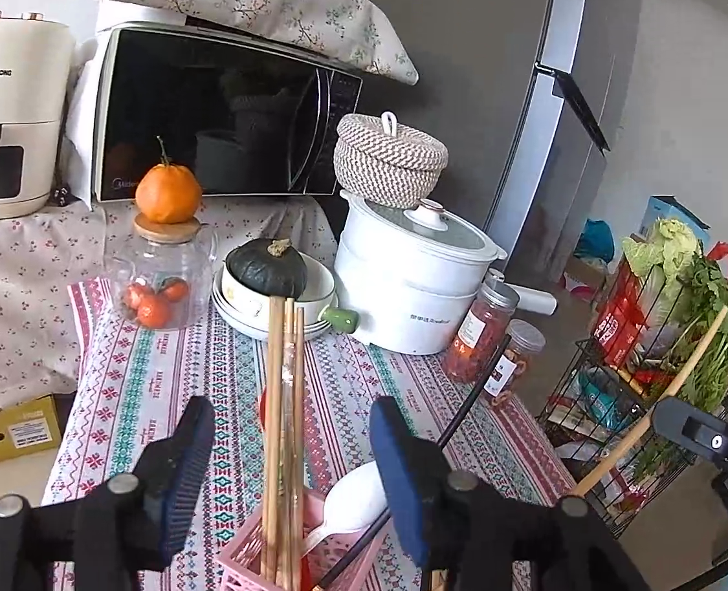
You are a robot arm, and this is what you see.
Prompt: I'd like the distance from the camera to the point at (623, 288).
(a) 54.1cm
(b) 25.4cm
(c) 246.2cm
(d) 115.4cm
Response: a

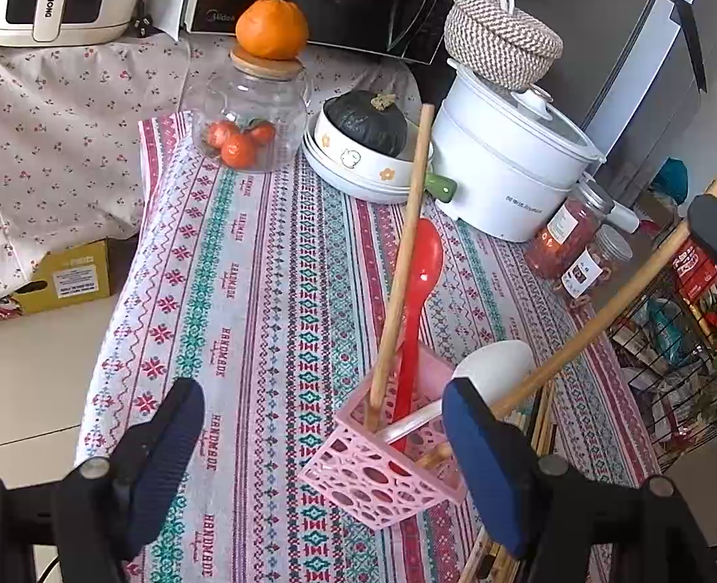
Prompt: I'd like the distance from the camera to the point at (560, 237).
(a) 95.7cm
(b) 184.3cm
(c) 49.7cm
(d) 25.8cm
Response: c

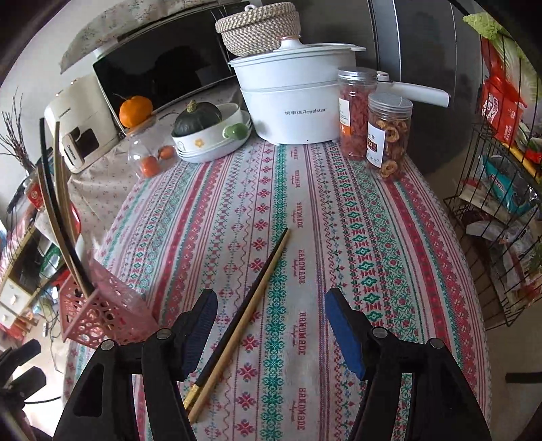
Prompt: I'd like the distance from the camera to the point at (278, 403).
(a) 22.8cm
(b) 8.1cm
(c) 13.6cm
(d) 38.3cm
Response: c

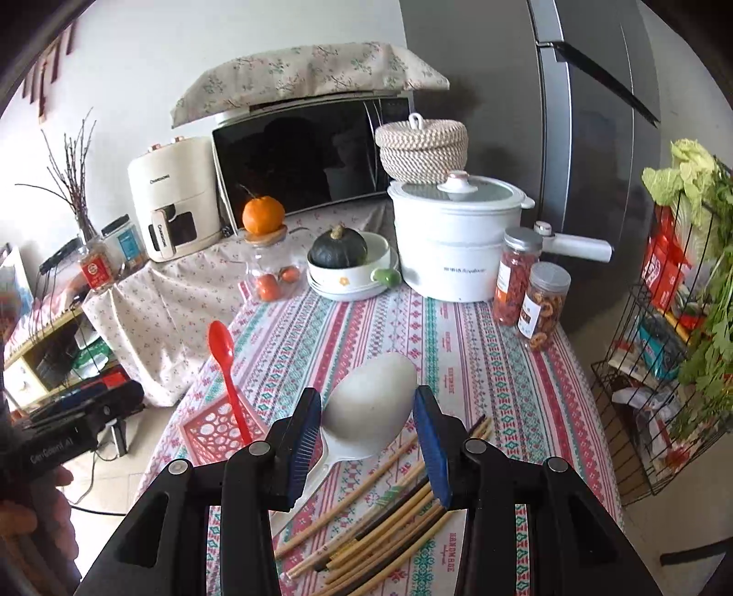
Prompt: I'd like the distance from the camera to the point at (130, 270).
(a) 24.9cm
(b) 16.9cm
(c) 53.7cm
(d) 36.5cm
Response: c

